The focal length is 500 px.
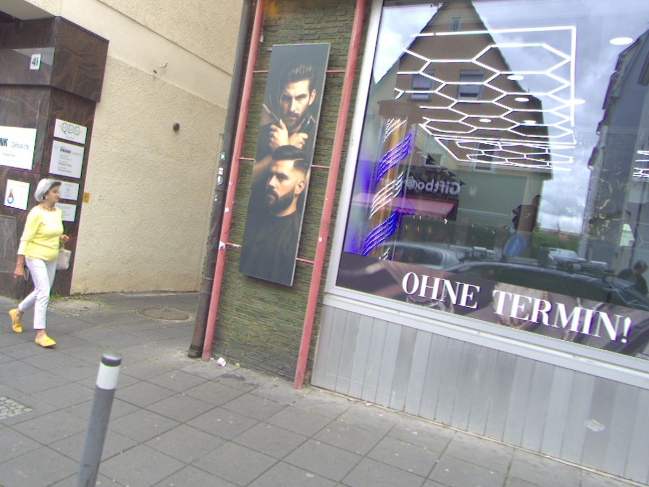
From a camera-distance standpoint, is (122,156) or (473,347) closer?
(473,347)

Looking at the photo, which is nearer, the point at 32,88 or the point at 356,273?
the point at 356,273

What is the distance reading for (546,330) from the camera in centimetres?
377

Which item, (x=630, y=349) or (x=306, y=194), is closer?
(x=630, y=349)

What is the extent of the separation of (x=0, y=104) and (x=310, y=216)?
207 inches

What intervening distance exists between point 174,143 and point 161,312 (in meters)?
3.06

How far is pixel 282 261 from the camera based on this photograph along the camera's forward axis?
454 cm

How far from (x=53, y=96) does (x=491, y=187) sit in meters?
9.91

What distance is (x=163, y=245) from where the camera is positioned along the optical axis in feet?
28.4

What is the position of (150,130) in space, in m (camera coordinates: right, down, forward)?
(-2.86, -1.79, 7.95)

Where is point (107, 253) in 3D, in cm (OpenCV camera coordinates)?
(-340, 14, 754)

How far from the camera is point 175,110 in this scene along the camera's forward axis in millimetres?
8406

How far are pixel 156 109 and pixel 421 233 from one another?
543 cm

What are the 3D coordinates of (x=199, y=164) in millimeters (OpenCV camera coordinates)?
(-2346, -1421, 9159)

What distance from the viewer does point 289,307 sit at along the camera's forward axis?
4591mm

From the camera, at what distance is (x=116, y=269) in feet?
25.5

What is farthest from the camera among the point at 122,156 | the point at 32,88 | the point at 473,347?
the point at 122,156

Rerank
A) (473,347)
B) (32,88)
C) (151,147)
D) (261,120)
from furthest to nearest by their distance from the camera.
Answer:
(151,147)
(32,88)
(261,120)
(473,347)

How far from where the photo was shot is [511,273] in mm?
4148

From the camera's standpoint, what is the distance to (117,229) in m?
7.65

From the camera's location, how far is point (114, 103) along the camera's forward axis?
7.24 m

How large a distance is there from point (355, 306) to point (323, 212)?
0.84 m

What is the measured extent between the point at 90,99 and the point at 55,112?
0.56m
